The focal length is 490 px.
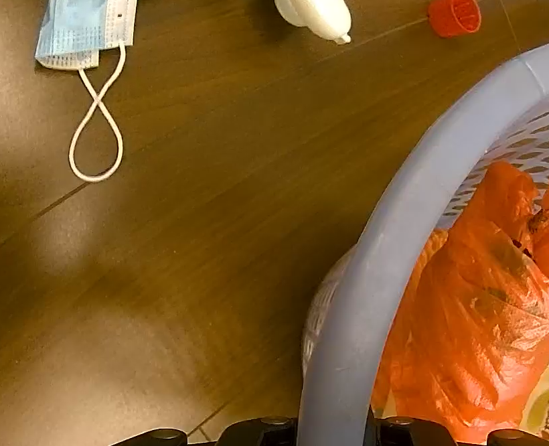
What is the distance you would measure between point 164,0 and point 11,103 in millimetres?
99

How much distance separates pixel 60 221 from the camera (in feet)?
0.76

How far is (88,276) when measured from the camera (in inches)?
9.34

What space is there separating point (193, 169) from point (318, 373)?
0.20m

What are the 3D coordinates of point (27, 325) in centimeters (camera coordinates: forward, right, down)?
(22.1, -12.2, 4.6)

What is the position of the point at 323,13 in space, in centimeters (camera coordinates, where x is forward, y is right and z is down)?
(25.2, 2.4, -11.3)

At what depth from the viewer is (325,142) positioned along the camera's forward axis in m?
0.31

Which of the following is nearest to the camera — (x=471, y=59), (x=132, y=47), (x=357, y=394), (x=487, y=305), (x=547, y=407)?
(x=357, y=394)

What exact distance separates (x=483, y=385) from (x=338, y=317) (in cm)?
9.4

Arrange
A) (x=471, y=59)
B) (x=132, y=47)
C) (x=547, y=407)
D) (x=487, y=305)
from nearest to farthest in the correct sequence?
(x=487, y=305) < (x=547, y=407) < (x=132, y=47) < (x=471, y=59)

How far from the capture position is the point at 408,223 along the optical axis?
0.09 m

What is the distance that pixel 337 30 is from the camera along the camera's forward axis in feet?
0.85

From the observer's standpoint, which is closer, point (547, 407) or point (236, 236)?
point (547, 407)

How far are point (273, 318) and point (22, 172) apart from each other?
0.532ft

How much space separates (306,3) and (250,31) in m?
0.04

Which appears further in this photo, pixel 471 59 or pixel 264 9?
pixel 471 59

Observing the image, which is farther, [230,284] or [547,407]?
[230,284]

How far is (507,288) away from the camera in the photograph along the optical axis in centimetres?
15.1

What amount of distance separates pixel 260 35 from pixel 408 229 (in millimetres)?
229

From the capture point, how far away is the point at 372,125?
0.33 m

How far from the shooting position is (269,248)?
11.37 inches

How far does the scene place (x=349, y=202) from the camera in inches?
12.48

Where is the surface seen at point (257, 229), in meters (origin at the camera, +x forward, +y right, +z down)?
(0.285, -0.010, 0.004)
